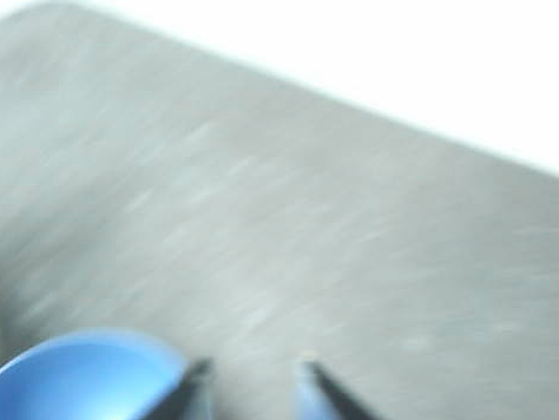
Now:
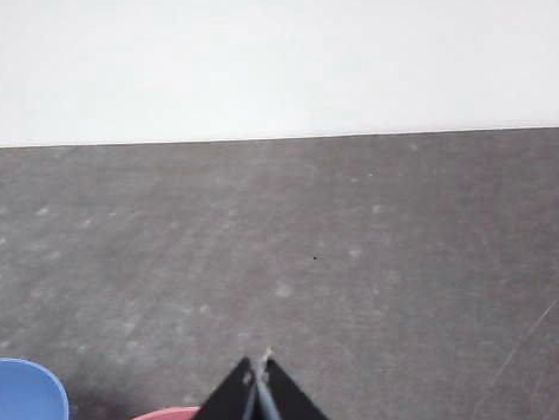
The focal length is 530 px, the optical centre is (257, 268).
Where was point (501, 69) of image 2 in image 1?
out of view
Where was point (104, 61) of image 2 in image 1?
out of view
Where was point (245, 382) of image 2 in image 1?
on the gripper
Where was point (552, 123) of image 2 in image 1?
out of view
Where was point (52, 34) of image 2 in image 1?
out of view
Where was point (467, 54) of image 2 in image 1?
out of view
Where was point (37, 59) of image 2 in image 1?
out of view
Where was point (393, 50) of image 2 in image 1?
out of view
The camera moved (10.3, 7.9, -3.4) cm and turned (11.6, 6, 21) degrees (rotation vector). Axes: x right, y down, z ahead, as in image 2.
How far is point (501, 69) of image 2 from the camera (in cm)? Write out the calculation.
Same point in image 1: out of view, so can't triangulate
Depth ≈ 66.4 cm
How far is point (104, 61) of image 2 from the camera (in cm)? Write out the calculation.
Same point in image 1: out of view, so can't triangulate
Depth ≈ 76.9 cm
